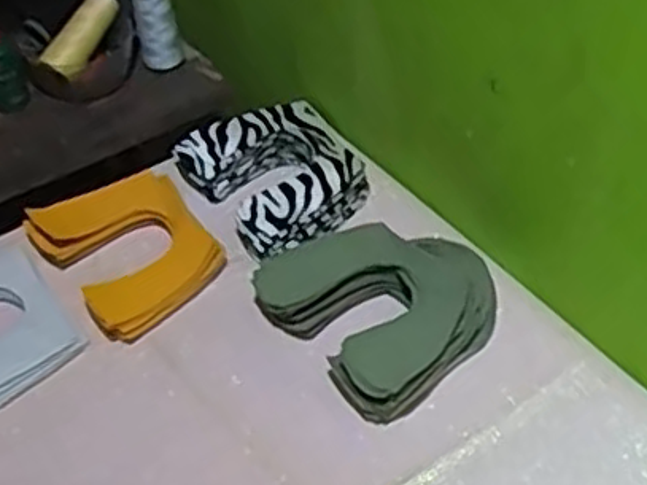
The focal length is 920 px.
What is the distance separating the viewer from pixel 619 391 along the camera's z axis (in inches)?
28.19

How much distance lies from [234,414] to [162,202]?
0.23 metres

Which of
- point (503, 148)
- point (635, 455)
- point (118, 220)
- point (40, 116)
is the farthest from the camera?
point (40, 116)

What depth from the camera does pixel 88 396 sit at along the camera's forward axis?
734 mm

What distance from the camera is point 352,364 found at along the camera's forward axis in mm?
699

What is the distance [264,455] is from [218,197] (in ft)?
0.93

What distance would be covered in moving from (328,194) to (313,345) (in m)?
0.14

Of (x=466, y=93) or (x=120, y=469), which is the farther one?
(x=466, y=93)

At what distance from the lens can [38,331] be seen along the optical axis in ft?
2.54

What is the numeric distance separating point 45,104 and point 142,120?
0.12 meters

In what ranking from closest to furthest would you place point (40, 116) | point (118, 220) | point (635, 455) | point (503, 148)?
point (635, 455)
point (503, 148)
point (118, 220)
point (40, 116)

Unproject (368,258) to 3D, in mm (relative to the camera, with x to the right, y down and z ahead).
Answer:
(38, 14, 784)

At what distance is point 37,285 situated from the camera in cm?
81.1

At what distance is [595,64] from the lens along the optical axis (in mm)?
641

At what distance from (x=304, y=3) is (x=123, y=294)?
1.337 ft

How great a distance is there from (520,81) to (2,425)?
48.3 centimetres

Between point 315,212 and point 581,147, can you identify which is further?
point 315,212

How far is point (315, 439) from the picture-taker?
2.333 ft

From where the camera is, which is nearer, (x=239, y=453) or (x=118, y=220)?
(x=239, y=453)

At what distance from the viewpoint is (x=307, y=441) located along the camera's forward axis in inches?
27.98

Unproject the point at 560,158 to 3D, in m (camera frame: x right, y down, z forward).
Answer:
(0.183, -0.065, 0.713)

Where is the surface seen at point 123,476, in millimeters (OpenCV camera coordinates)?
(-149, 174, 679)

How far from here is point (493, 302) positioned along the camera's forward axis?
776 mm
